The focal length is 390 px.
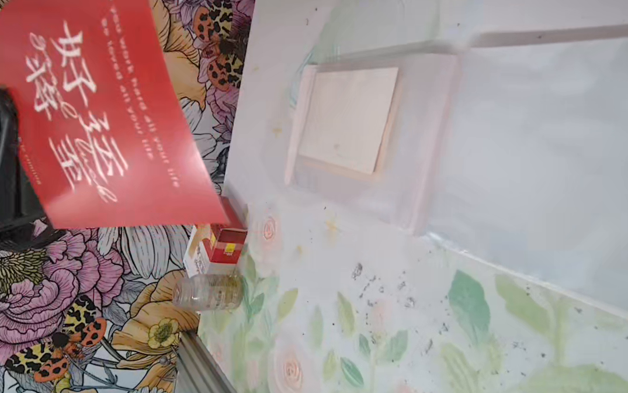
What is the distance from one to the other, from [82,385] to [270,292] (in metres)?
0.419

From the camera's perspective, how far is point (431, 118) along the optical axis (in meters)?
0.335

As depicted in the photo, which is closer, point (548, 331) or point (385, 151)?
point (548, 331)

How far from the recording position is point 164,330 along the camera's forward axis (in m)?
0.731

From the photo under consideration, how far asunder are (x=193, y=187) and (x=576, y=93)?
0.806 ft

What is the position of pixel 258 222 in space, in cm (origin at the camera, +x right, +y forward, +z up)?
(-8.4, 57.8, -3.7)

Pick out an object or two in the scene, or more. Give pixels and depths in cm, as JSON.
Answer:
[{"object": "open photo album", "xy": [593, 143], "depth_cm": 24.6}]

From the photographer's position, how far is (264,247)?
0.555m

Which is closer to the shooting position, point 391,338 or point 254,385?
point 391,338

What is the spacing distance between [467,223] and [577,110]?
3.79 inches

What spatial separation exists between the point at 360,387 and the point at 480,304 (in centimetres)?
15.3

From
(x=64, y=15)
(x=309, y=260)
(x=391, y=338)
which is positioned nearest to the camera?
(x=64, y=15)

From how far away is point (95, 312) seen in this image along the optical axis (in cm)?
66.1

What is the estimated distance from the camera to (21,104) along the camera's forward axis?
17.4cm

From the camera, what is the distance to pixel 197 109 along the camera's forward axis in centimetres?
70.9

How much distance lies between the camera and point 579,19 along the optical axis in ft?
0.884

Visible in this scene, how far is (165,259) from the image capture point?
0.716m

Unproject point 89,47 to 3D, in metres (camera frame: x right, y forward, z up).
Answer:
(-0.077, 0.131, 0.047)
